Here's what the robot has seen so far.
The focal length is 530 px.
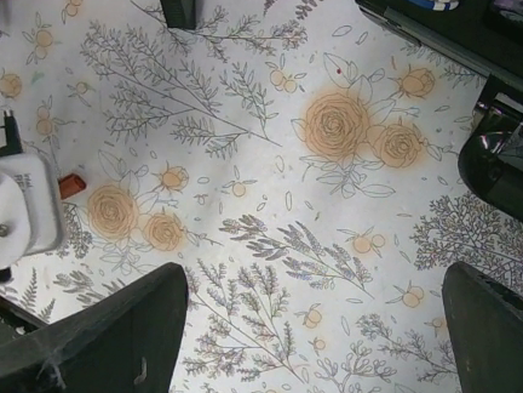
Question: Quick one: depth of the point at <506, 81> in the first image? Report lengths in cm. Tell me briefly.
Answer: Roughly 24.8 centimeters from the viewpoint.

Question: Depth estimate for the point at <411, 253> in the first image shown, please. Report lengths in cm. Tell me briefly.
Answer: Close to 32.6 centimeters.

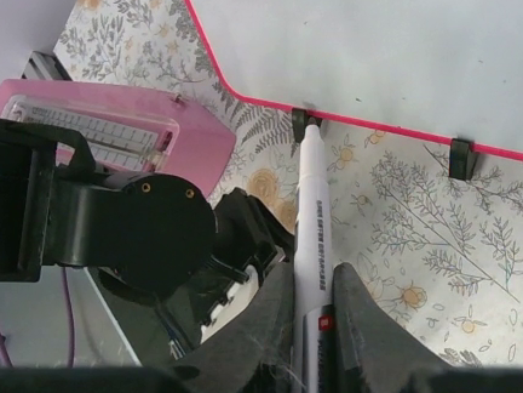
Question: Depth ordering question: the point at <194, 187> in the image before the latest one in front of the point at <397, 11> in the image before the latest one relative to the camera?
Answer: No

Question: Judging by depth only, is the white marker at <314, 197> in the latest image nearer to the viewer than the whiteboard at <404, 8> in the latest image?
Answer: Yes

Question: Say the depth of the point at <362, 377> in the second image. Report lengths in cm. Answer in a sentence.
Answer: I'd say 6.9 centimeters.

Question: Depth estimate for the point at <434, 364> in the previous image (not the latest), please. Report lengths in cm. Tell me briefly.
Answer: Estimated at 33.2 centimeters.

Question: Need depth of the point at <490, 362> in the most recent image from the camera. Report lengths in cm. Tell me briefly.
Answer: Roughly 35.3 centimeters.

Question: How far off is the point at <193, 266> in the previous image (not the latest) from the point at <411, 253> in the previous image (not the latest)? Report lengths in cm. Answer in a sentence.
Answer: The distance is about 15.1 centimeters.

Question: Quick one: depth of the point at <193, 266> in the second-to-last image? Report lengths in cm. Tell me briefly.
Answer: Approximately 37.4 centimeters.

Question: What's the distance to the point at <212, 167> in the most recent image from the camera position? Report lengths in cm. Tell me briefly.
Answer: Approximately 53.6 centimeters.

